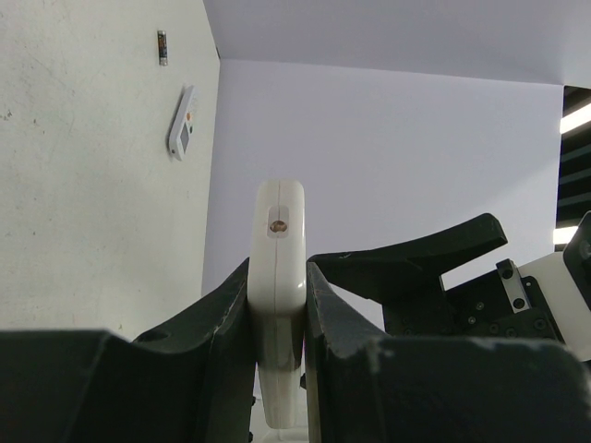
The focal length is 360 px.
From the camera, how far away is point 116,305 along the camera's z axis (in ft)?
1.322

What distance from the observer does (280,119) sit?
36.72 inches

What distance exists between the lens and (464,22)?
0.767 meters

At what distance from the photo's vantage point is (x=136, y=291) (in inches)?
17.92

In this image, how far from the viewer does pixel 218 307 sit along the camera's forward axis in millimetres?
90

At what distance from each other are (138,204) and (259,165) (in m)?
0.492

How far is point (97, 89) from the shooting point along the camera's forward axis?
336 millimetres

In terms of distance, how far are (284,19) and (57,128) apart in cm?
65.9

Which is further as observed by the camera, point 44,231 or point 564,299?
point 44,231

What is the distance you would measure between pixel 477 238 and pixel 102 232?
0.336 meters

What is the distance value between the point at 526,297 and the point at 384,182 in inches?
29.11

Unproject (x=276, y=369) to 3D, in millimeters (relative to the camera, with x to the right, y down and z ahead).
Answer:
(-6, 47, 118)

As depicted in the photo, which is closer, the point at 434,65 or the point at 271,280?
the point at 271,280

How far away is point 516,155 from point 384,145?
0.355m

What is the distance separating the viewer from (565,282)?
190mm

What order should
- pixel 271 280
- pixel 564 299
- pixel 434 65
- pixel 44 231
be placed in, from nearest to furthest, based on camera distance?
pixel 271 280
pixel 564 299
pixel 44 231
pixel 434 65

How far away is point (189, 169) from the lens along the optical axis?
2.243ft

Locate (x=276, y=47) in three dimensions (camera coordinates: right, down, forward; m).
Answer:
(-0.042, -0.442, 0.895)

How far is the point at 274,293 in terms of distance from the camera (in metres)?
0.099

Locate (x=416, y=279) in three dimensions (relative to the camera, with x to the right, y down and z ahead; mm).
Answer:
(81, 35, 237)

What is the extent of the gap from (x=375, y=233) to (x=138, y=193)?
603 mm

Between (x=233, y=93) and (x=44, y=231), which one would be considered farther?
(x=233, y=93)

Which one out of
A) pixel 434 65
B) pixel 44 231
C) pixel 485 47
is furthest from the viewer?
pixel 434 65
